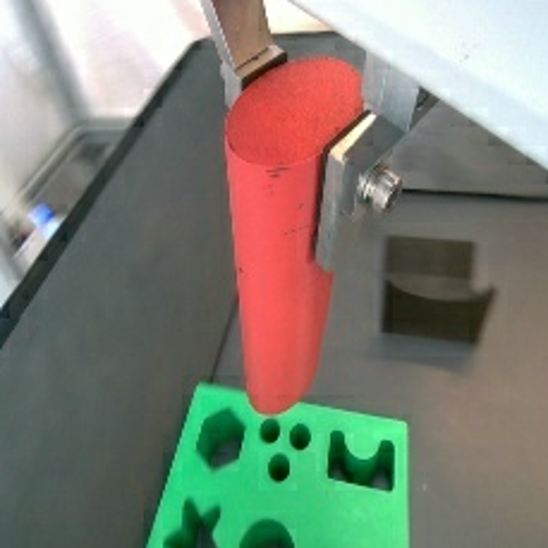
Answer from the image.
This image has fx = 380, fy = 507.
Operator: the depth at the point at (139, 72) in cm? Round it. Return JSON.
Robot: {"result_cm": 93}
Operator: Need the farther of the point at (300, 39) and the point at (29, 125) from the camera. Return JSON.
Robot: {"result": "point at (29, 125)"}
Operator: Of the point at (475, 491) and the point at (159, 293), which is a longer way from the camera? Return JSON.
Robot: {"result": "point at (159, 293)"}
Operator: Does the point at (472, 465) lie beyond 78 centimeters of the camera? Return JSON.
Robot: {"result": false}
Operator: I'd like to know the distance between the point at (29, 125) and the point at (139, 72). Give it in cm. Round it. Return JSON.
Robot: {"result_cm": 28}
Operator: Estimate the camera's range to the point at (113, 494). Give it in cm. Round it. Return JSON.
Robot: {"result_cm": 37}
